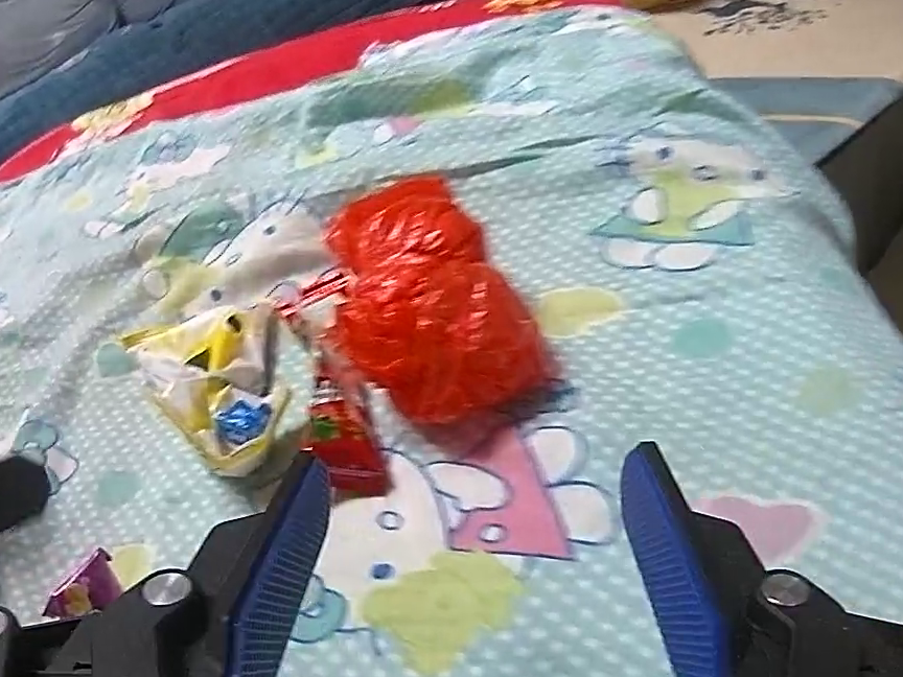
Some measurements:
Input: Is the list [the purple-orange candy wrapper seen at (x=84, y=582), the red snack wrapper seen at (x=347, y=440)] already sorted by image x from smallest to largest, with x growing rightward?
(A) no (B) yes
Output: (B)
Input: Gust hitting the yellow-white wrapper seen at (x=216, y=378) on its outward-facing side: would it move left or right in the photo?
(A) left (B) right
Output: (B)
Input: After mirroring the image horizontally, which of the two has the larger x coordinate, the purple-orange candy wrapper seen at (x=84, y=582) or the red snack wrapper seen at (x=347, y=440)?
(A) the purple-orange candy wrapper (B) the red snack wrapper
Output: (A)
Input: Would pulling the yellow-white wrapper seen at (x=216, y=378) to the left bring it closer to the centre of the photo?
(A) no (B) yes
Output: (A)
